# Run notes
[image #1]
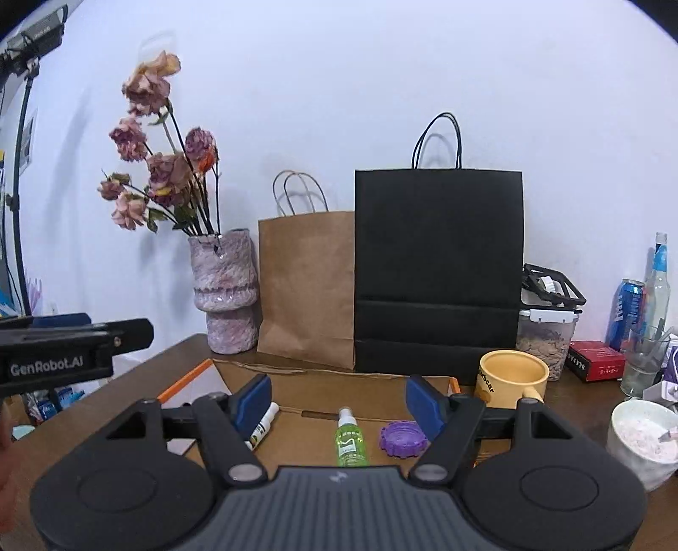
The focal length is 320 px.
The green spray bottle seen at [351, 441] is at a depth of 0.305m.
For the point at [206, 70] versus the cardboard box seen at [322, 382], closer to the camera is the cardboard box seen at [322, 382].
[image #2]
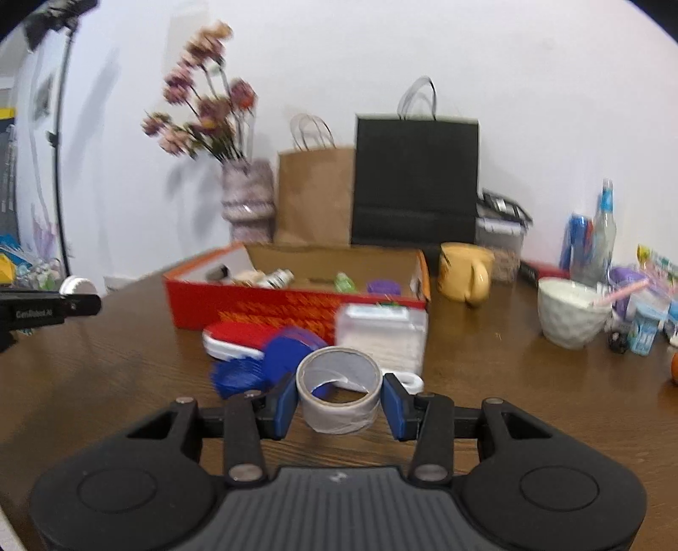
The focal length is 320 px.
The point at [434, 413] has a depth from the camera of 0.084m.
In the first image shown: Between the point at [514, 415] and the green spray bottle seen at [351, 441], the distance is 0.254m.
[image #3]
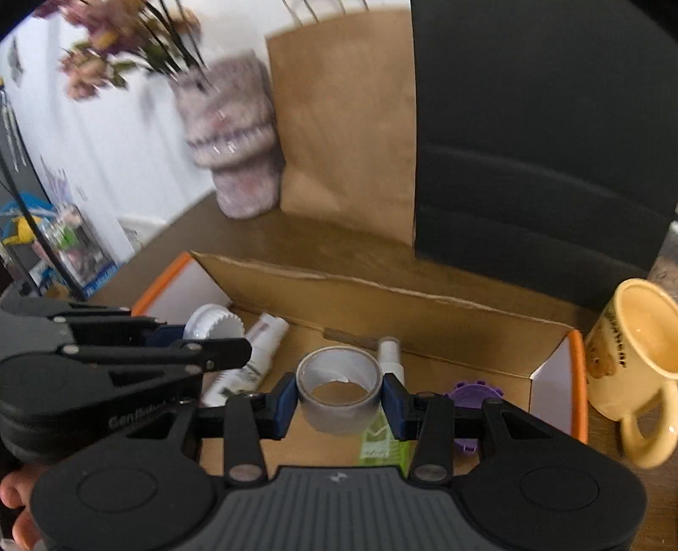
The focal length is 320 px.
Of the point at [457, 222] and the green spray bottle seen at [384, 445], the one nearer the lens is the green spray bottle seen at [384, 445].
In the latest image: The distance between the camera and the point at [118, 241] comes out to 1.172m.
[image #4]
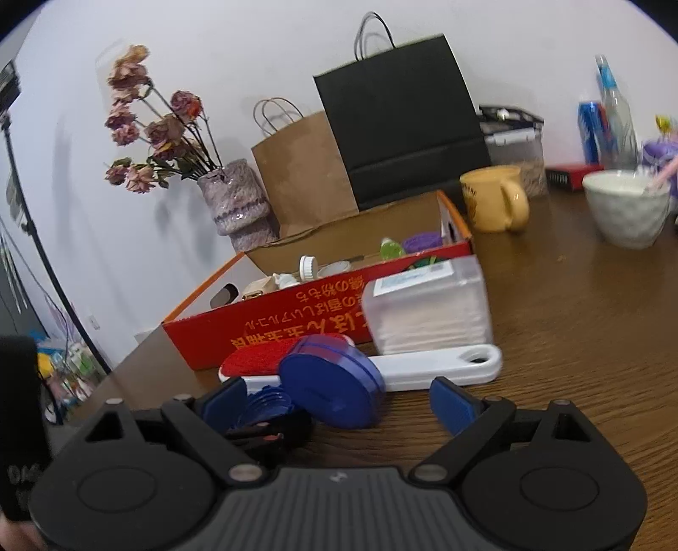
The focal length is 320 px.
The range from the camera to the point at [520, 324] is 0.219m.
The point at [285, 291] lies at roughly 0.261m from the camera.
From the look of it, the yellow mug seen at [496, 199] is 0.365m from the camera.
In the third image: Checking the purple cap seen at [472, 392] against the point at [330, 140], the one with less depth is the purple cap seen at [472, 392].
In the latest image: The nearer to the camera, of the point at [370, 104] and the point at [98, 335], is the point at [370, 104].
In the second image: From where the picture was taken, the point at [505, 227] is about 0.539m away.
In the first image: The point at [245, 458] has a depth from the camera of 0.061m.
